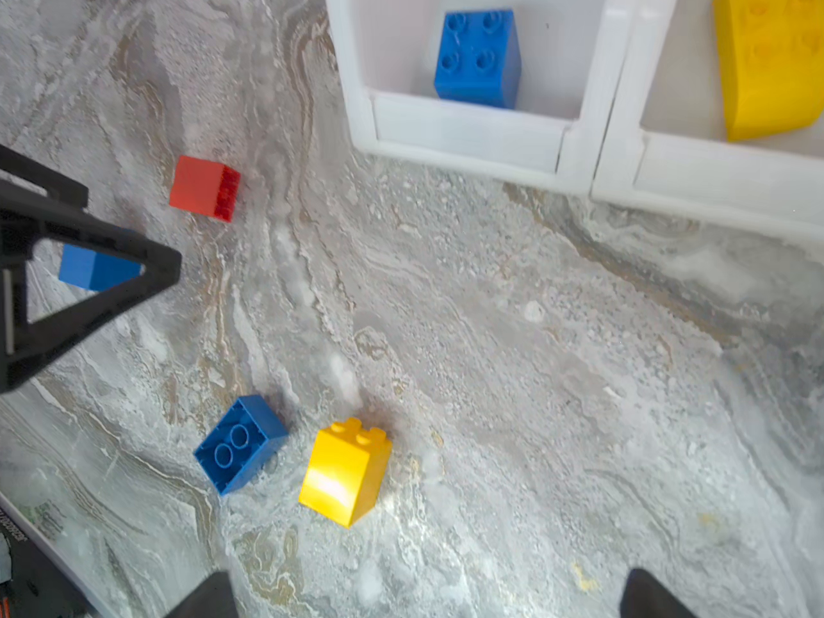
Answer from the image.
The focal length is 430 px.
If the blue lego at pixel <90, 269> is the target, which direction of camera turn would correct the aim, left or right?
(A) left
(B) right
A

Tap the yellow brick at pixel <773, 34> on its side nearest the blue studded plastic brick at pixel <478, 52>. Does it scoot left or right as the camera sees it?
(A) right
(B) left
A

Suppose the picture were reflected as in a mirror. Where would the blue lego at pixel <90, 269> sit relative to the gripper, right or left?
(A) right
(B) left
A

Suppose a radar at the camera lens pinged once. Would the echo off the yellow brick at pixel <773, 34> arrive after the echo off the blue lego at pixel <90, 269>?
(A) no
(B) yes
A

In a camera coordinate system whose z axis points into the scene, would the blue lego at pixel <90, 269> sit at a higher z than the blue studded plastic brick at pixel <478, 52>?
(A) no
(B) yes
B

Would turning the camera left swing it toward or away from the yellow brick at pixel <773, 34>?
(A) away from
(B) toward
A

